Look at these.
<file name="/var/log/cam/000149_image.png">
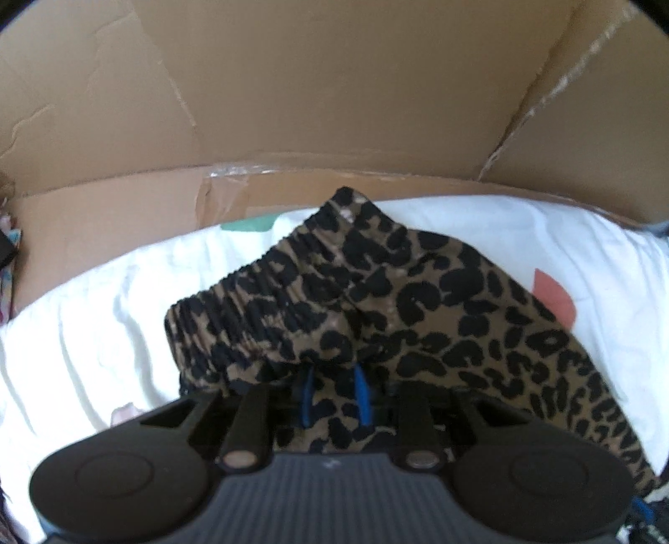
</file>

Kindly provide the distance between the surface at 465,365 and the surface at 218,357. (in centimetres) about 12.7 cm
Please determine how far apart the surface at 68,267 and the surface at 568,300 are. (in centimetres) about 46.8 cm
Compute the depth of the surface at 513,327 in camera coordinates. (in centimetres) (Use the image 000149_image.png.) about 15.1 cm
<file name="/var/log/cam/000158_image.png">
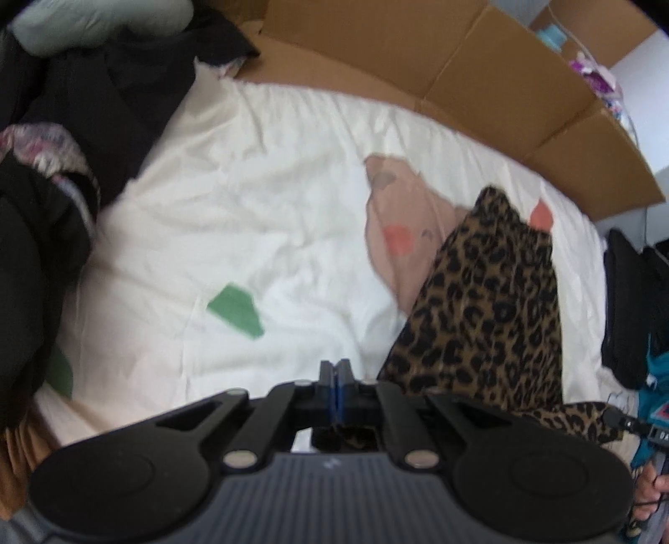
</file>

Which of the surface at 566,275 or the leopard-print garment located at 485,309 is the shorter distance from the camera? the leopard-print garment located at 485,309
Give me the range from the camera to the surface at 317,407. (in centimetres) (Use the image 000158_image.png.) about 8.9 cm
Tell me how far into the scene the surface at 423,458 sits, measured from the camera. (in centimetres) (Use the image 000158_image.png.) about 5.6 cm
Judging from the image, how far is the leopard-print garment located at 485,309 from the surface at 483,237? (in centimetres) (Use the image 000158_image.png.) about 8.0 cm
